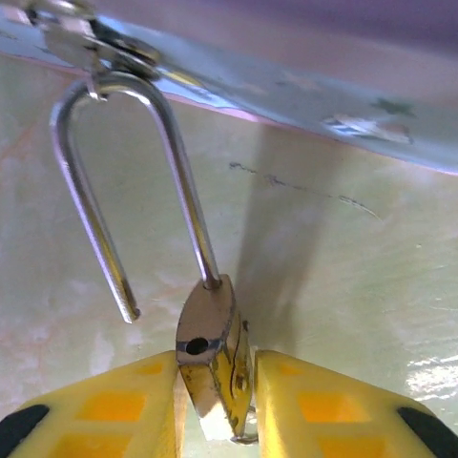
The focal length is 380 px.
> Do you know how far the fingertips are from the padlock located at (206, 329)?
1.2 centimeters
